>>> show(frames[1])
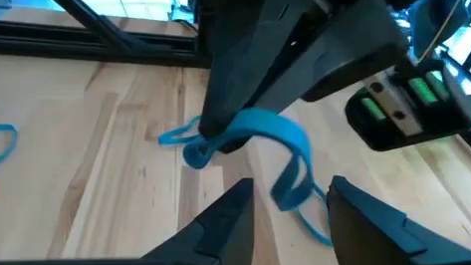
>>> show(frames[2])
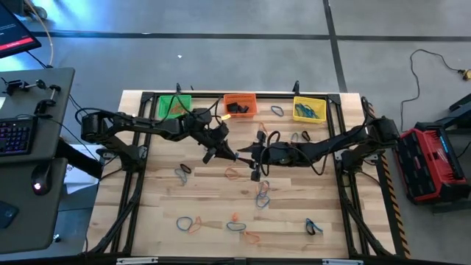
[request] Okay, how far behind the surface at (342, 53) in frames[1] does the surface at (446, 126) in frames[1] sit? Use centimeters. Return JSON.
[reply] {"value_cm": 3.1}
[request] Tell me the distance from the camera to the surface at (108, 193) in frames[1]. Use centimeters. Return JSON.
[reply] {"value_cm": 31.7}
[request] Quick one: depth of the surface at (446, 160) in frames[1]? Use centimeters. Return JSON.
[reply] {"value_cm": 40.7}
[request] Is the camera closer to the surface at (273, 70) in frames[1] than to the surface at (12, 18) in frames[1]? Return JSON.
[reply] {"value": true}
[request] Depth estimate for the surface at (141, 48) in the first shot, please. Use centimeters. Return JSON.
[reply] {"value_cm": 50.6}
